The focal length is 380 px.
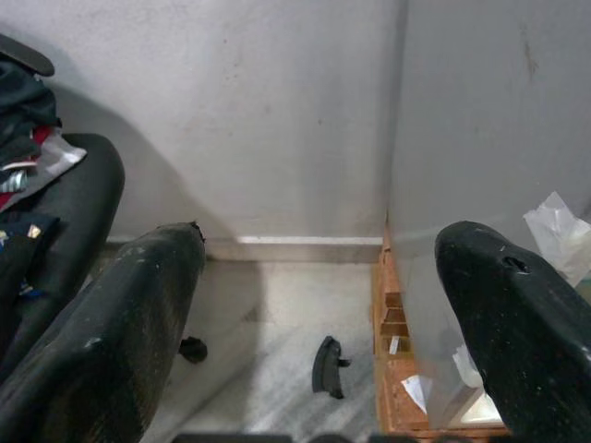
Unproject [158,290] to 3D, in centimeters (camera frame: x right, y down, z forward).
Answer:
(-2.7, 1.3, 7.0)

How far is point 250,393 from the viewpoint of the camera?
0.81 meters

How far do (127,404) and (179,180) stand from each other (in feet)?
2.67

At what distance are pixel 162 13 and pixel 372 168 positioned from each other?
45.9cm

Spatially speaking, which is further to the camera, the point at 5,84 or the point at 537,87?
the point at 5,84

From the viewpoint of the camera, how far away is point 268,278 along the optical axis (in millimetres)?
977

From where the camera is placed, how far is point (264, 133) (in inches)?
28.47

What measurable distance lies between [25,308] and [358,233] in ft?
2.17

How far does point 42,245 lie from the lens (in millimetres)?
486

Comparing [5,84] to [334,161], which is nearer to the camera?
[5,84]

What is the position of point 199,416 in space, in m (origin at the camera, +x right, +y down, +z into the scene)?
(-0.213, 0.413, 0.791)

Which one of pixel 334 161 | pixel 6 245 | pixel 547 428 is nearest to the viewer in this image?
pixel 547 428

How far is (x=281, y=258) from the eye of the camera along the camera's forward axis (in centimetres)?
99.0

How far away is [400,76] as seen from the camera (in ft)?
2.02

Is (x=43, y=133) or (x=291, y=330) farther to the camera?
(x=291, y=330)

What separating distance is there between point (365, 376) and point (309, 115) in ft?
1.80

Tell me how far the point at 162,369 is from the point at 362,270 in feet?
2.97

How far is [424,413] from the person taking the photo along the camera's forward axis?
545mm

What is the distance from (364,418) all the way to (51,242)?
637mm

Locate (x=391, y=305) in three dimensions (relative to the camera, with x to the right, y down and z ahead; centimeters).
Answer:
(18.0, 16.7, 74.2)

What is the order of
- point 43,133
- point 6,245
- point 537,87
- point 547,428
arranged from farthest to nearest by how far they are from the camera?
1. point 43,133
2. point 6,245
3. point 537,87
4. point 547,428

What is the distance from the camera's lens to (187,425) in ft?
2.57

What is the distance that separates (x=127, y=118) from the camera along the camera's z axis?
0.72 m
